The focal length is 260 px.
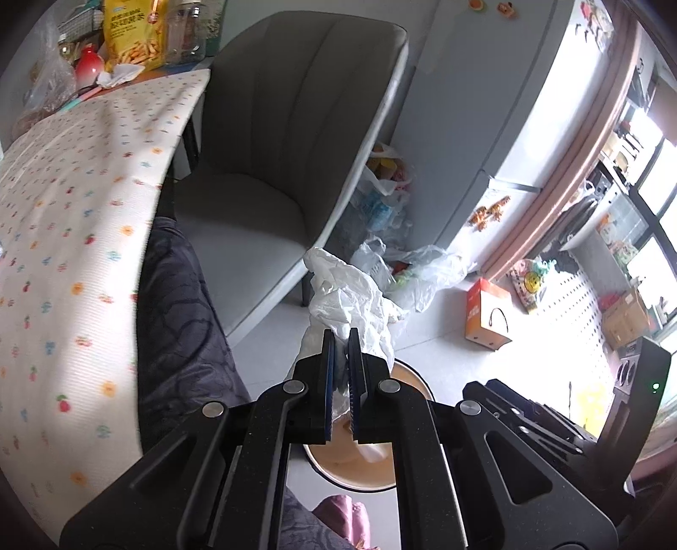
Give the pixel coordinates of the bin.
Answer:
(360, 474)

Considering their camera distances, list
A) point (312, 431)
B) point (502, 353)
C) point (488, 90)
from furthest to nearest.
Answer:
point (502, 353) > point (488, 90) > point (312, 431)

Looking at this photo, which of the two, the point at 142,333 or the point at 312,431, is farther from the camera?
the point at 142,333

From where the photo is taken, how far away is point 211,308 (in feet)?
1.19

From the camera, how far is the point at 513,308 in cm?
112.7

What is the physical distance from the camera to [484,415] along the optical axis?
2.35 inches

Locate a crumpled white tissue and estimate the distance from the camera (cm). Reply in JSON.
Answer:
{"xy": [347, 292], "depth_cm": 13.7}

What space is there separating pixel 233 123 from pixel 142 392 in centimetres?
59.0

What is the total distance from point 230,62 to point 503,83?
71.0 centimetres

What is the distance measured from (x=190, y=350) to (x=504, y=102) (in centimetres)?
87.0

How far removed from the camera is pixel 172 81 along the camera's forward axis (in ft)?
0.88

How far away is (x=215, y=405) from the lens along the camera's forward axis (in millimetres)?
65

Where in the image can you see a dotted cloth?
(72,220)

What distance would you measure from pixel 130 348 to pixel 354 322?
0.11 meters

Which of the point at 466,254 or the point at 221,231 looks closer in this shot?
the point at 221,231

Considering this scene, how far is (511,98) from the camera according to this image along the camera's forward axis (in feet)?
1.54

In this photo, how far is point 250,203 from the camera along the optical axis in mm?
545

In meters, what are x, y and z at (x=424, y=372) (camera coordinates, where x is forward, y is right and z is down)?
(0.844, 0.308, 0.365)

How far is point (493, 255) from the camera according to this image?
1.08 meters

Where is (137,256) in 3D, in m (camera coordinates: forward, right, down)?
(0.112, -0.111, -0.008)
